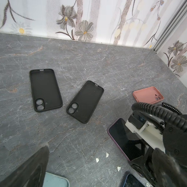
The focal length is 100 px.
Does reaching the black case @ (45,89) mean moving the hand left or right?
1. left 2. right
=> 1
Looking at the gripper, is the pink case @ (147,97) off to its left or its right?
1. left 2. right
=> 2
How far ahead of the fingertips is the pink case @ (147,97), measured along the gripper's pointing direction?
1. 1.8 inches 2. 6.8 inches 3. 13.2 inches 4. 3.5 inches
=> 3
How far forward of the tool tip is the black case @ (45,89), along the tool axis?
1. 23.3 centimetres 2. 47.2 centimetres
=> 1
